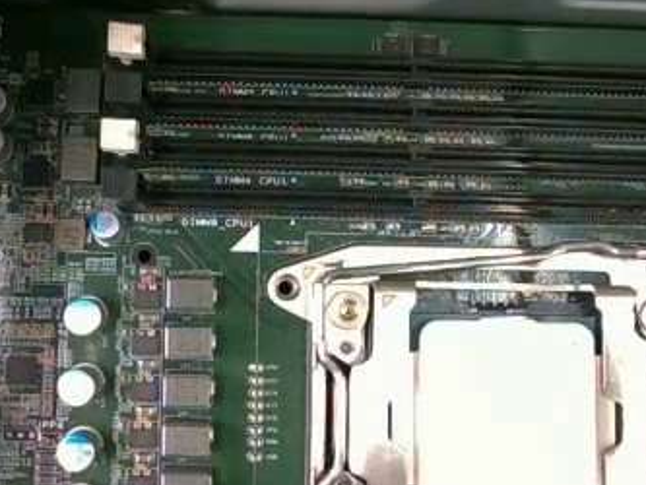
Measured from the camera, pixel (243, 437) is 16.8 centimetres away.
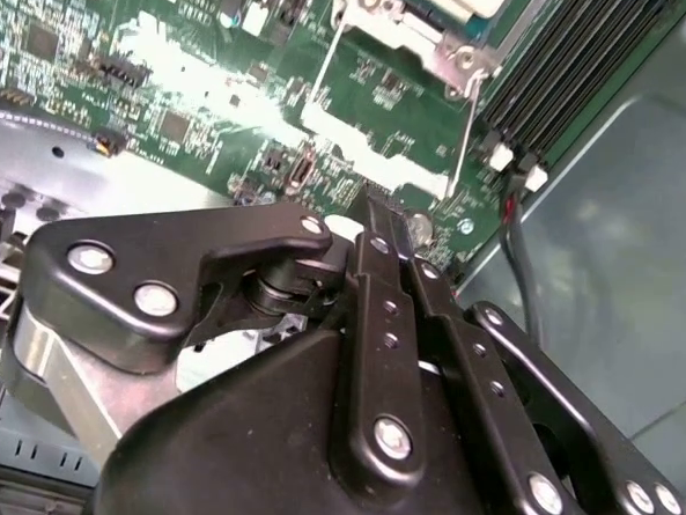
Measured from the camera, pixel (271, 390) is 7.1 centimetres away.
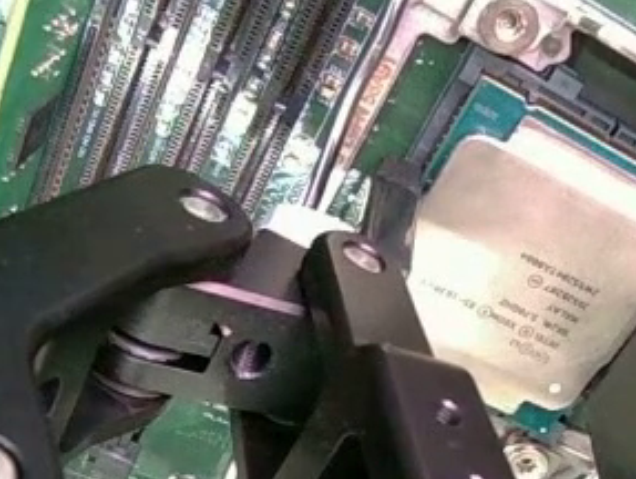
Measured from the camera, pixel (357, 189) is 14.7 centimetres away.
